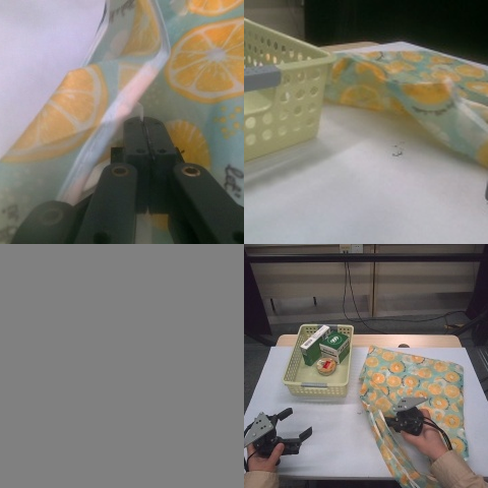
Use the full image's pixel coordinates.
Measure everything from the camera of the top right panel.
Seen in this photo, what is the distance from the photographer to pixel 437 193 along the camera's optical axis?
0.804 ft

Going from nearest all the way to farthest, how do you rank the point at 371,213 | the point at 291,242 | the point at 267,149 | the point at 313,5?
the point at 291,242, the point at 371,213, the point at 267,149, the point at 313,5

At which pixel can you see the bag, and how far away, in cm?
[417,89], 28.4 cm

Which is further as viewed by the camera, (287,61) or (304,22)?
(304,22)

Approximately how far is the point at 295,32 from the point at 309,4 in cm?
24.1

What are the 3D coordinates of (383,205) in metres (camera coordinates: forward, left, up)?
(0.221, -0.012, -0.062)

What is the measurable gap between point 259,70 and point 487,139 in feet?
0.64

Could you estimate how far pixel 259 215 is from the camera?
18.9 cm

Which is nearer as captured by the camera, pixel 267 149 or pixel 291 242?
pixel 291 242

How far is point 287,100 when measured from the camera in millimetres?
234

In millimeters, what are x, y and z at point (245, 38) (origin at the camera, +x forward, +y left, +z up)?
(351, 150, 105)

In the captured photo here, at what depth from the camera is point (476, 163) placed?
29.5 cm

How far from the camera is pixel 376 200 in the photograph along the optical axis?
22.5cm

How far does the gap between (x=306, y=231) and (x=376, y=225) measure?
0.05 metres

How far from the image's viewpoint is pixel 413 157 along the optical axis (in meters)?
0.29

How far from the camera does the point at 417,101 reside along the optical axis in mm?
288

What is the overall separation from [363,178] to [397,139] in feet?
0.26

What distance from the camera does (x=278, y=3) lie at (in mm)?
1487
